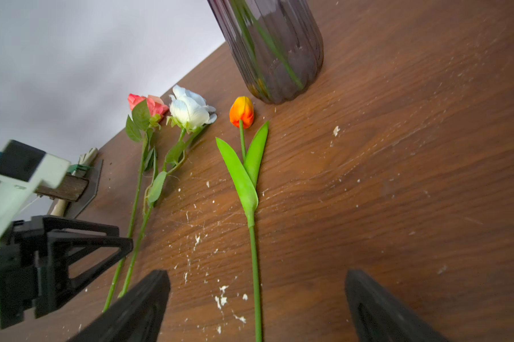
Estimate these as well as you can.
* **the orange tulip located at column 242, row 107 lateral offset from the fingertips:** left by 0.013 meters
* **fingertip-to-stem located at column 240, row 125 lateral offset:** left by 0.016 meters
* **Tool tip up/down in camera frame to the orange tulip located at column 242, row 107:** up
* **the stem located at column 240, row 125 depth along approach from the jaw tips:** 0.195 meters
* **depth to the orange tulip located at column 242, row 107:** 0.258 meters
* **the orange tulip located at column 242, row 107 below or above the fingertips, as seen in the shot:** above
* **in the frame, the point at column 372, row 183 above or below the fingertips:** above
